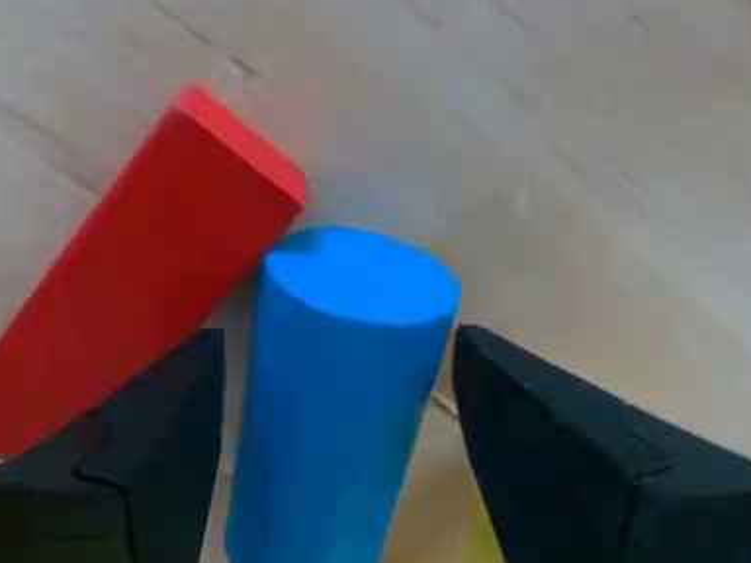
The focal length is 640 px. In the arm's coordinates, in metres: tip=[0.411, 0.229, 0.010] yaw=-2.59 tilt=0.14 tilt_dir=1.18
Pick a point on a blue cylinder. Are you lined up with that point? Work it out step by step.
Blue cylinder: at (331, 388)
Going straight down, the gripper lands at: (346, 353)
Gap right in the image: about -0.002 m
Gap up in the image: about 0.006 m, after correcting for the viewing angle (in raw pixels, the point is below the landing spot)
Image right, in the arm's axes = (cos(yaw), sin(yaw)) = (cos(-2.59), sin(-2.59)) = (-0.852, -0.524)
Image up, in the arm's axes = (-sin(yaw), cos(yaw)) = (0.524, -0.852)
Move = gap right * image right + gap up * image up = -0.002 * (-0.852, -0.524) + 0.006 * (0.524, -0.852) = (0.005, -0.004) m
Target = tip + move = (0.411, 0.229) + (0.005, -0.004) = (0.416, 0.225) m
Distance to move = sqrt(0.005^2 + (-0.004)^2) = 0.006 m
Lined up (within 0.02 m)? 0.006 < 0.02, so yes
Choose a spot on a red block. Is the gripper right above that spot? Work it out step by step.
Red block: at (118, 313)
Going straight down, the gripper lands at: (346, 353)
Gap right in the image: about -0.038 m
Gap up in the image: about 0.009 m
Image right, in the arm's axes = (cos(yaw), sin(yaw)) = (cos(-2.59), sin(-2.59)) = (-0.852, -0.524)
Image up, in the arm's axes = (-sin(yaw), cos(yaw)) = (0.524, -0.852)
Move = gap right * image right + gap up * image up = -0.038 * (-0.852, -0.524) + 0.009 * (0.524, -0.852) = (0.037, 0.012) m
Target = tip + move = (0.411, 0.229) + (0.037, 0.012) = (0.448, 0.241) m
Distance to move = sqrt(0.037^2 + 0.012^2) = 0.039 m
Lined up (within 0.02 m)? 0.039 >= 0.02, so no
